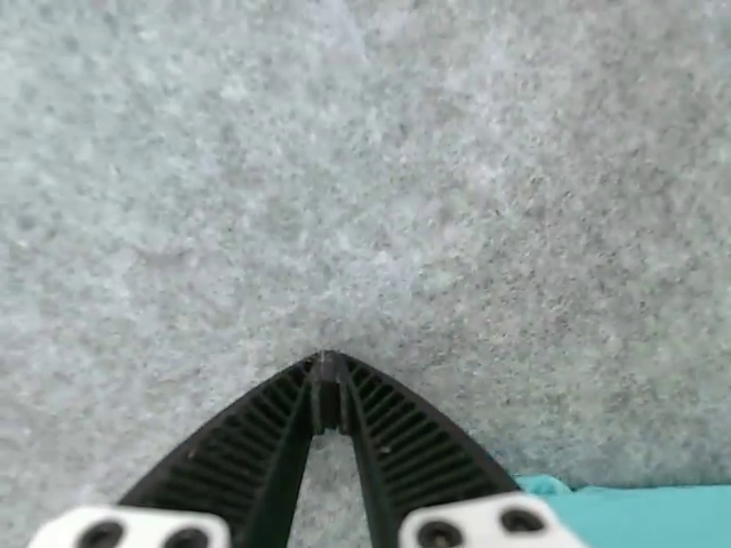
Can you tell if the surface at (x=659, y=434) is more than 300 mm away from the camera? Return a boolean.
False
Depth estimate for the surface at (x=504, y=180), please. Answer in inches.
Around 4.4 in
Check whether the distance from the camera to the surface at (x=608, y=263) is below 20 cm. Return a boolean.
True
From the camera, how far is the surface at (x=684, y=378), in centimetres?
Around 12.6 cm
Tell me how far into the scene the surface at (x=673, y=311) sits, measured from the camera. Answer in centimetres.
Around 12.2 cm
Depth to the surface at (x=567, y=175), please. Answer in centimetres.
Around 11.2 cm
